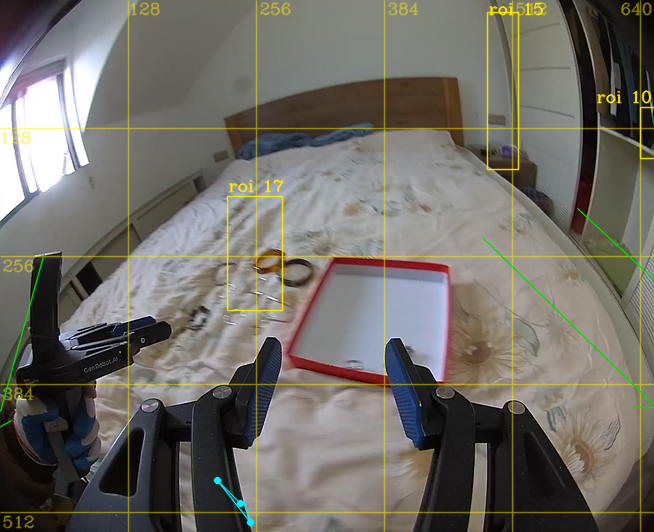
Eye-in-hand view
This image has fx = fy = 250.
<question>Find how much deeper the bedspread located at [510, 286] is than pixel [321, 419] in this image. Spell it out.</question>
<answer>three inches</answer>
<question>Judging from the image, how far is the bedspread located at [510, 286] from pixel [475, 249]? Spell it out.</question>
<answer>five inches</answer>
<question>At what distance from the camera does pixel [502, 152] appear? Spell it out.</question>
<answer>fifty-two inches</answer>
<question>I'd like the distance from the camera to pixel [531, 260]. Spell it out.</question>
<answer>fourteen inches</answer>
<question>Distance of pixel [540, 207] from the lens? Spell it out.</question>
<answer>forty-six inches</answer>
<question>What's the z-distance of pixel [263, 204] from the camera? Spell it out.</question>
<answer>thirty-five inches</answer>
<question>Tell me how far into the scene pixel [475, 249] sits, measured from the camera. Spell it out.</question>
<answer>seventeen inches</answer>
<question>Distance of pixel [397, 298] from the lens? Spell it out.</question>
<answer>sixteen inches</answer>
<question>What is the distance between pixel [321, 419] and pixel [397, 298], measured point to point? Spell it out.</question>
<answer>nine inches</answer>
